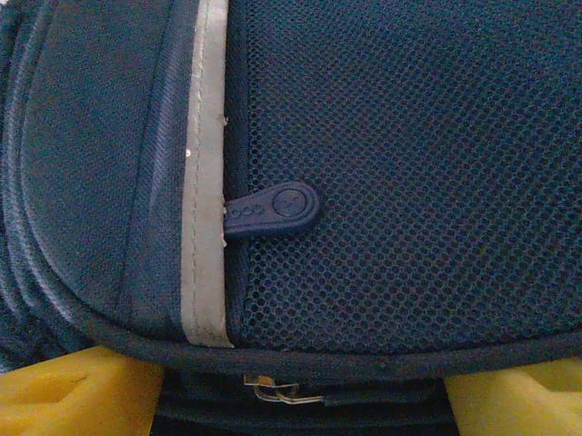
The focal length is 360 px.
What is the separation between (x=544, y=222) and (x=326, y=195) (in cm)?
4.7

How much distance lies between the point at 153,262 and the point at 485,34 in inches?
4.18

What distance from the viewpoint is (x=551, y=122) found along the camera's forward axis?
0.085 m

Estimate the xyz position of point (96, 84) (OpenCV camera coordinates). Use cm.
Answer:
(-5.8, -4.0, 10.4)

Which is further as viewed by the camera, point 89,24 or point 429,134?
point 89,24

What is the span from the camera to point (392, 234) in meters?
0.078

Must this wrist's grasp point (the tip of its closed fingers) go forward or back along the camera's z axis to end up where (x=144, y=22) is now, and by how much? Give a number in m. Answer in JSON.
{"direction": "forward", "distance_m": 0.020}

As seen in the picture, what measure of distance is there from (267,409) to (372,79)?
0.091m

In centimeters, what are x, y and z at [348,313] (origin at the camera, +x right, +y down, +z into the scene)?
(1.1, 2.0, 7.4)

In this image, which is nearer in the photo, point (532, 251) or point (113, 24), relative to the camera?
point (532, 251)

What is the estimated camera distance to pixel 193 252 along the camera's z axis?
0.258 ft

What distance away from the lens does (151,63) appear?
0.351 feet

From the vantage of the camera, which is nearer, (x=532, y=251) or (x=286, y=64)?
(x=532, y=251)

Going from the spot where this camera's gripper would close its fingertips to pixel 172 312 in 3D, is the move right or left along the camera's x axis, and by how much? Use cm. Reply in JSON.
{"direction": "left", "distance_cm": 2.8}

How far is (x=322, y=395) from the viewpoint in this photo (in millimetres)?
85

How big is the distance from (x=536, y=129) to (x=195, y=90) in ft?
0.282

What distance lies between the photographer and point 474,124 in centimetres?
8.8

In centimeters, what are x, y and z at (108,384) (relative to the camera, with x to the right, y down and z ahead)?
(-3.6, 3.3, 6.9)

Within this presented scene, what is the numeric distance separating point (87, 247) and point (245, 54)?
6.9cm

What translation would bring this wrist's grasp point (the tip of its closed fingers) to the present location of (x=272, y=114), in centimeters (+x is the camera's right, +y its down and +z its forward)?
(-0.8, -6.2, 0.2)

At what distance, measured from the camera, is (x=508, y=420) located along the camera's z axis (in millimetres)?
63

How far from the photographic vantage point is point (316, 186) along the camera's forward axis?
8.6cm

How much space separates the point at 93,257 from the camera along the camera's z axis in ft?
0.277

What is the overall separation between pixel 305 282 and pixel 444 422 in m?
0.053

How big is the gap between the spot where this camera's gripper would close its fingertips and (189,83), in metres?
0.077
